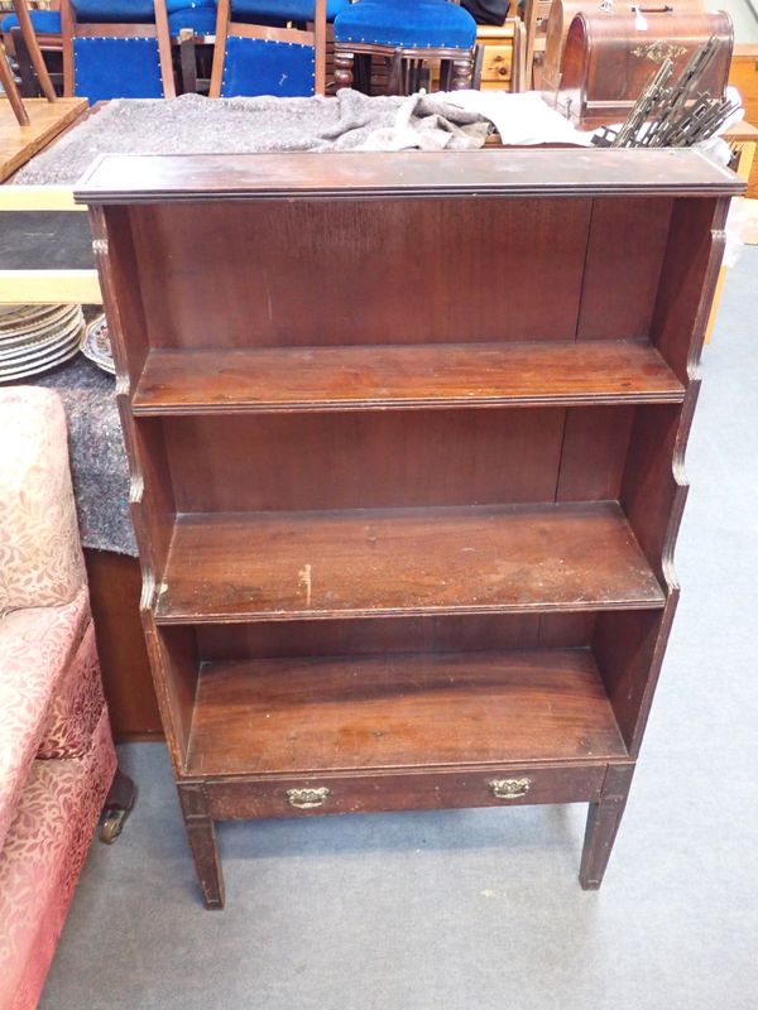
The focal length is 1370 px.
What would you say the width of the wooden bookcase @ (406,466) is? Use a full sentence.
The real-world width of the wooden bookcase @ (406,466) is close to 0.75 m.
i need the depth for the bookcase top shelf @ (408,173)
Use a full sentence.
Seen from the camera, the bookcase top shelf @ (408,173) lies at a depth of 1.64 m.
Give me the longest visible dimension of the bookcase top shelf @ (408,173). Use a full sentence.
The longest side of the bookcase top shelf @ (408,173) is approximately 0.77 m.
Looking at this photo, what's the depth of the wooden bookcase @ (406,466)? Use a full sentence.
The wooden bookcase @ (406,466) sits 1.96 m from the camera.
